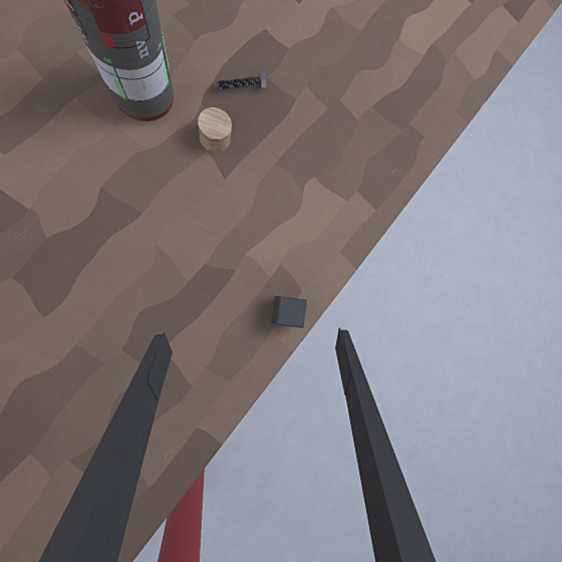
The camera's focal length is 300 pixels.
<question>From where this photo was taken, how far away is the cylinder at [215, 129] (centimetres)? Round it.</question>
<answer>27</answer>
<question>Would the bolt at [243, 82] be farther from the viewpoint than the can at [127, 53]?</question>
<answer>Yes.</answer>
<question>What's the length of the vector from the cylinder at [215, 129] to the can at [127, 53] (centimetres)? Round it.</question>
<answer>8</answer>
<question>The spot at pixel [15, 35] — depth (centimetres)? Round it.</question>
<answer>26</answer>
